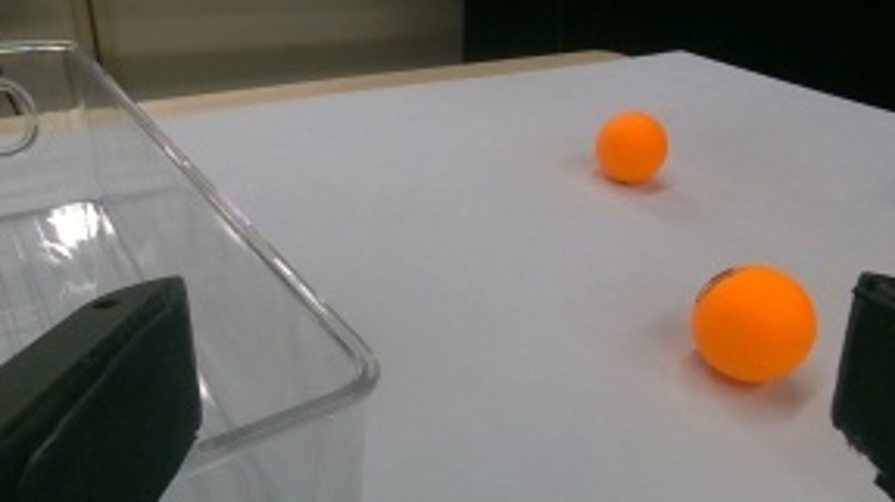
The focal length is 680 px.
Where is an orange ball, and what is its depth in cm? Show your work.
Location: (631, 138)
Edges: (633, 113), (633, 182)
Apparent span = 182 - 113 = 69 px
Actual span ~ 3.8 cm
Distance from the camera = focal length * actual span / apparent span = 680 * 3.8 / 69 = 37.4 cm
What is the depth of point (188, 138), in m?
0.39
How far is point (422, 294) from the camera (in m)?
0.27
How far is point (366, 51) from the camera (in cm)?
179.5
